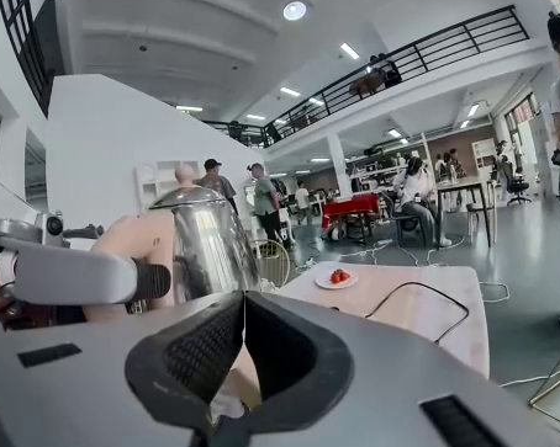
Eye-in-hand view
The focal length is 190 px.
How distant is the spot at pixel (90, 186) from the spot at pixel (251, 192) (centimetres)? Answer in a sentence.
The distance is about 287 cm.
Estimate how far from the lens the spot at pixel (251, 192) is. [centimetres] Tell me briefly.
381 cm, roughly.
Which is nearest the camera out of the spot at pixel (353, 63) and the spot at pixel (128, 206)? Tell me briefly.
The spot at pixel (128, 206), by the look of it.
Please tell me whether the spot at pixel (316, 53) or the spot at pixel (90, 186) is farther from the camera. Tell me briefly.
Probably the spot at pixel (316, 53).
Give the depth of the spot at pixel (300, 273) relative to the camera. [centimetres] Tell me briefly.
About 252 cm from the camera.
